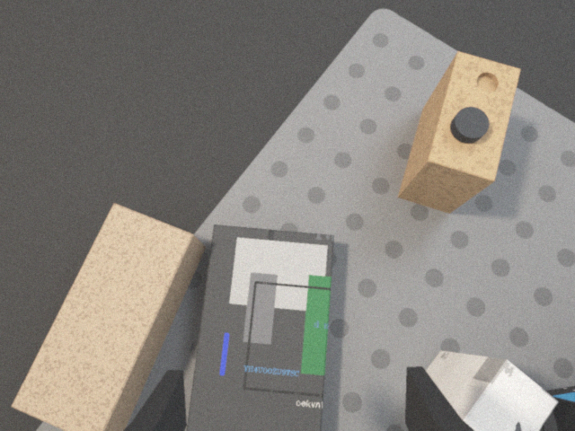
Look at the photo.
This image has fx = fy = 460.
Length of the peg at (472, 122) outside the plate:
0.7 centimeters
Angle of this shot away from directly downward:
14°
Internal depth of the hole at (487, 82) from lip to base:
0.4 centimeters
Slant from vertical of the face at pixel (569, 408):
0°
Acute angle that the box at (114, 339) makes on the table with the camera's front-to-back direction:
21°
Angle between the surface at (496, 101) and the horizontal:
0°
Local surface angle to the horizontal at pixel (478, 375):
90°
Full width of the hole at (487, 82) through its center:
1.1 centimeters
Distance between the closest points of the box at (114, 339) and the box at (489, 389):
13.8 centimeters
